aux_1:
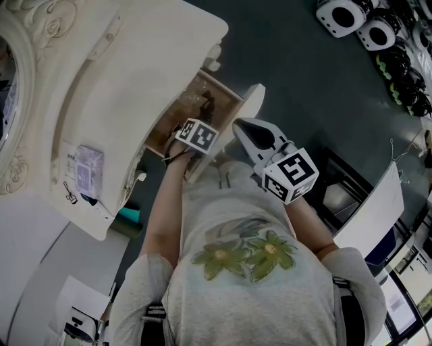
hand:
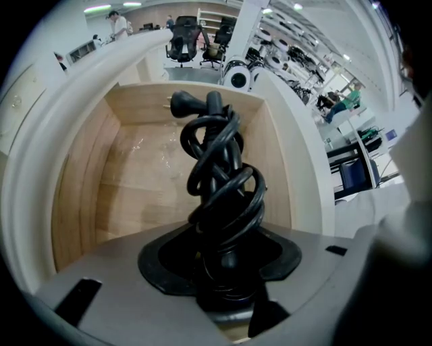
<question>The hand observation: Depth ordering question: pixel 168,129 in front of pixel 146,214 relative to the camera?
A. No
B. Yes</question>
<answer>A</answer>
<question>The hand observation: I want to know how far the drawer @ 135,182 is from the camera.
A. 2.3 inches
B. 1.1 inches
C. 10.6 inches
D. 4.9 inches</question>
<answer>D</answer>
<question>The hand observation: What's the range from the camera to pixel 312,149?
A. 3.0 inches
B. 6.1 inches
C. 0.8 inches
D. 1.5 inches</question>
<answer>A</answer>
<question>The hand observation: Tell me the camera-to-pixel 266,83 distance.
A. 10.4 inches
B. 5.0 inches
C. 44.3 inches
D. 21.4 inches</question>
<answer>B</answer>
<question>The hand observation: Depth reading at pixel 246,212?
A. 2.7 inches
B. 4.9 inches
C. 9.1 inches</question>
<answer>A</answer>
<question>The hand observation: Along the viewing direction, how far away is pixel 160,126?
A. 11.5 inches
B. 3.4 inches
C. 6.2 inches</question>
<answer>C</answer>
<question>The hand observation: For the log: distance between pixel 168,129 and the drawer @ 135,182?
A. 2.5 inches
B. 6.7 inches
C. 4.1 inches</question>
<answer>C</answer>
